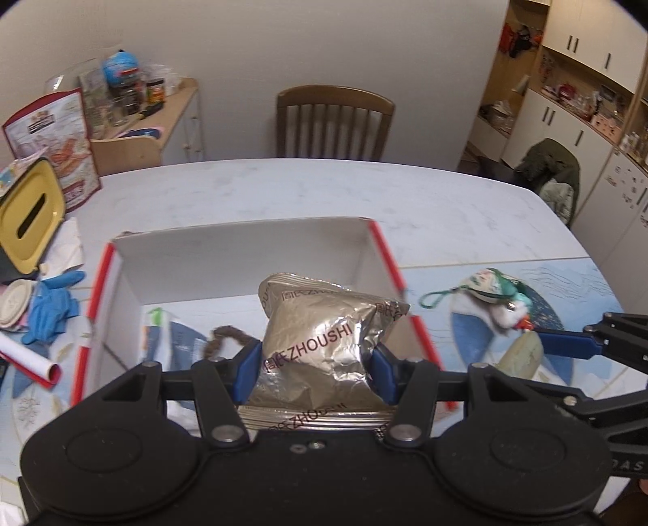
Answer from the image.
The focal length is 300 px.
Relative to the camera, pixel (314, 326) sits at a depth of 14.0 cm.
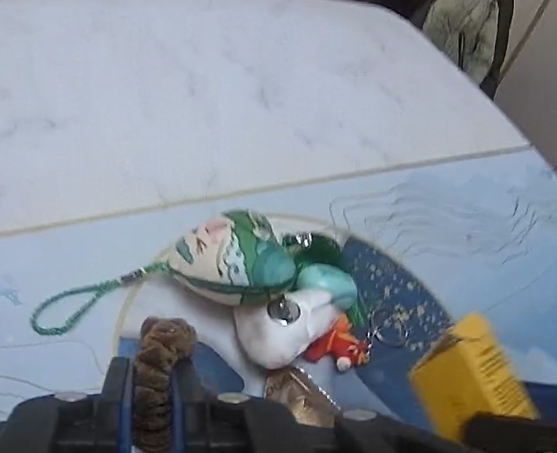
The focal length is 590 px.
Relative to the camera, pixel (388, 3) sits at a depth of 167.5 cm.
